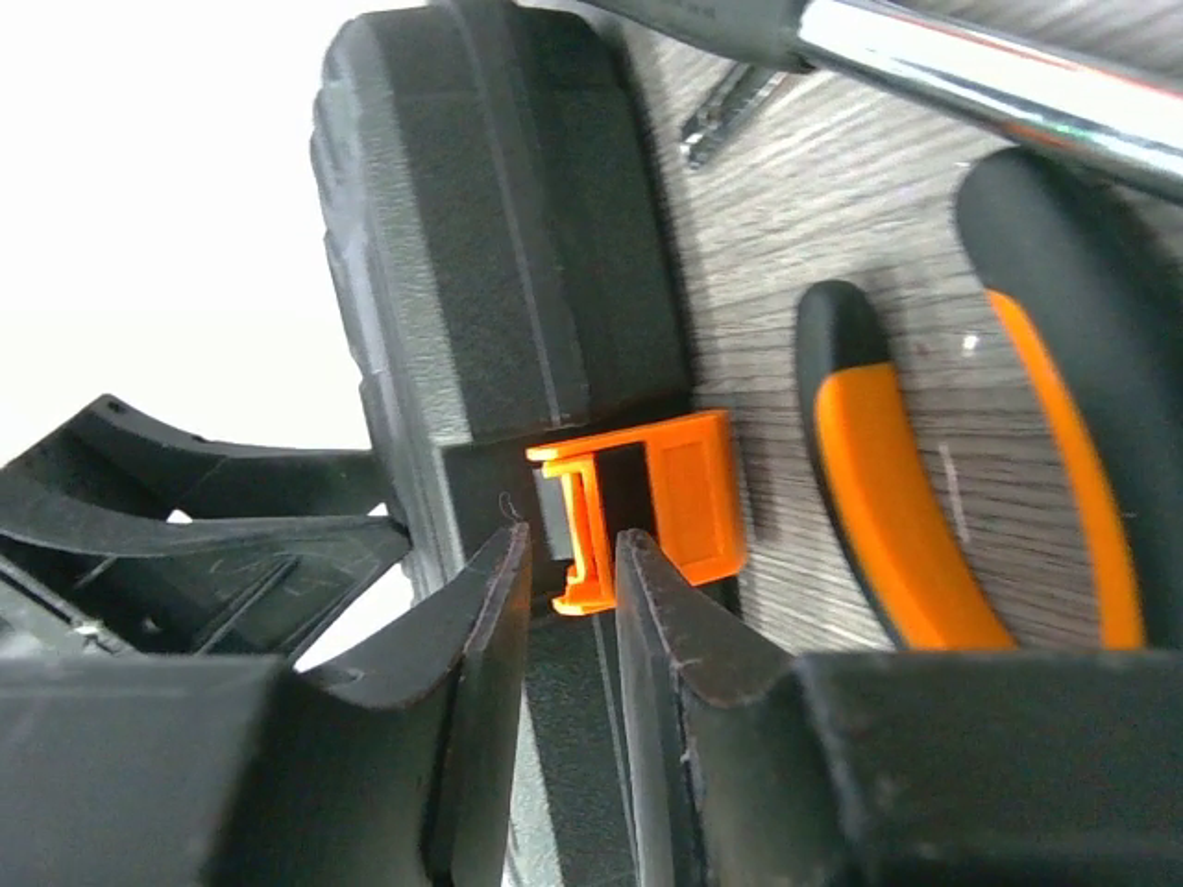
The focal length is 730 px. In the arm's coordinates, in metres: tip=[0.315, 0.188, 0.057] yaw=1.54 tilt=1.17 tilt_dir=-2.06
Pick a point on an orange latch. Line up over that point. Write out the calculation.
Orange latch: at (666, 490)
Going straight down, the gripper lands at: (602, 530)
Error right in the picture ≈ 0.000 m
Error up in the picture ≈ 0.006 m
Picture right, in the arm's axes = (cos(yaw), sin(yaw)) = (cos(1.54), sin(1.54)) = (0.031, 1.000)
Picture up, in the arm's axes = (-sin(yaw), cos(yaw)) = (-1.000, 0.031)
Move = error right × picture right + error up × picture up = 0.000 × (0.031, 1.000) + 0.006 × (-1.000, 0.031) = (-0.006, 0.000) m
New position = tip + move = (0.315, 0.188) + (-0.006, 0.000) = (0.309, 0.188) m
Distance to move = √((-0.006)² + 0.000²) = 0.006 m
Lined up already (within 0.02 m)? 0.006 < 0.02, so yes
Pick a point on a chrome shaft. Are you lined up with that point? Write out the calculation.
Chrome shaft: at (980, 74)
Going straight down, the gripper lands at: (602, 530)
Error right in the picture ≈ 0.048 m
Error up in the picture ≈ 0.085 m
Picture right, in the arm's axes = (cos(yaw), sin(yaw)) = (cos(1.54), sin(1.54)) = (0.031, 1.000)
Picture up, in the arm's axes = (-sin(yaw), cos(yaw)) = (-1.000, 0.031)
Move = error right × picture right + error up × picture up = 0.048 × (0.031, 1.000) + 0.085 × (-1.000, 0.031) = (-0.084, 0.051) m
New position = tip + move = (0.315, 0.188) + (-0.084, 0.051) = (0.231, 0.239) m
Distance to move = √((-0.084)² + 0.051²) = 0.098 m
Lined up (within 0.02 m)? 0.098 ≥ 0.02, so no
